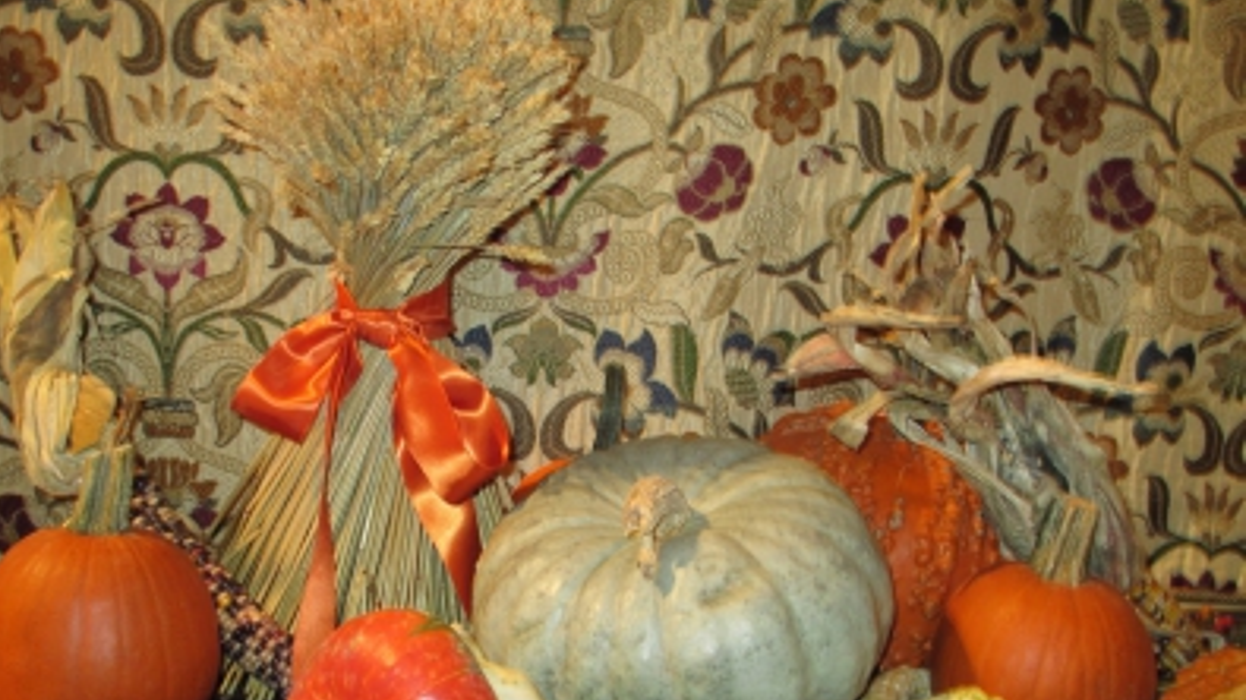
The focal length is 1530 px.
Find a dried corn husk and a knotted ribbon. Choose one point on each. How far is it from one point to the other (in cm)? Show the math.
Dried corn husk: pixel (976, 392), depth: about 118.2 cm
Knotted ribbon: pixel (424, 427), depth: about 122.5 cm
Offset in the image plane: about 42.9 cm
Depth offset = 122.5 - 118.2 = 4.3 cm
Total distance = sqrt(offset in the image plane^2 + depth offset^2) = sqrt(42.9^2 + 4.3^2) = 43.1 cm
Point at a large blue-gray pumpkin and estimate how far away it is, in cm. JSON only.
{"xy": [686, 603], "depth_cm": 108.3}
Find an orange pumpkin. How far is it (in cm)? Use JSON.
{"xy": [96, 622], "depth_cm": 110.7}
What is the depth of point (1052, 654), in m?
1.14
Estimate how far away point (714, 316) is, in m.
1.47
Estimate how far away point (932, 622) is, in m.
1.24
